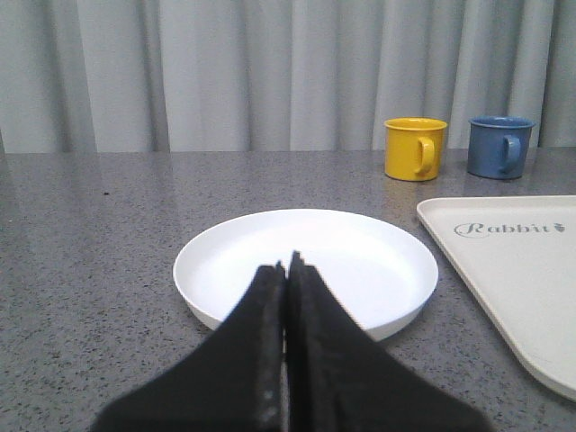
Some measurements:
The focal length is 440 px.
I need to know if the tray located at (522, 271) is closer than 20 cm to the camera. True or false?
false
